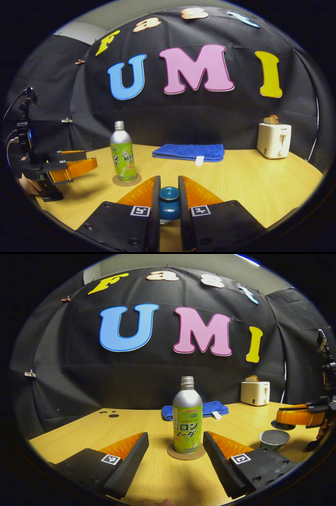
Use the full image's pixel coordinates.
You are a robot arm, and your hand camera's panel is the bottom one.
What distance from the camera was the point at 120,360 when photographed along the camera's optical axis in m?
0.542

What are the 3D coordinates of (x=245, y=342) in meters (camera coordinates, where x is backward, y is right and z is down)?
(-0.588, 0.521, -0.293)

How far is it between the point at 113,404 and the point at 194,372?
522 millimetres

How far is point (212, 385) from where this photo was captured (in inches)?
25.33

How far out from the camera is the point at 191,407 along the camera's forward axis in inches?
8.04

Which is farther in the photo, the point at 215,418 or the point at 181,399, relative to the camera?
the point at 215,418

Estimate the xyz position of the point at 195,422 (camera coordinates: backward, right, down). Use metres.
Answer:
(-0.209, 0.057, 0.099)

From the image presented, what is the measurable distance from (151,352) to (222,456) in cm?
55.2

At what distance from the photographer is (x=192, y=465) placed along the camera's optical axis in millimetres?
169

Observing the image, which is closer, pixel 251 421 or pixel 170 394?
pixel 251 421

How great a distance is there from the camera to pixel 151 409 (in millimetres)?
637

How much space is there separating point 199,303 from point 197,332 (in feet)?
0.785

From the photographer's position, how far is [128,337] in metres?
0.515

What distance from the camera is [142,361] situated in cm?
55.8

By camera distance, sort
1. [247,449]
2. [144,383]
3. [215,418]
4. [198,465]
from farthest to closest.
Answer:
[144,383] → [215,418] → [198,465] → [247,449]

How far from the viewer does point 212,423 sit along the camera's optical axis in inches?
16.18

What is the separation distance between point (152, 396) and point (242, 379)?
62.8cm
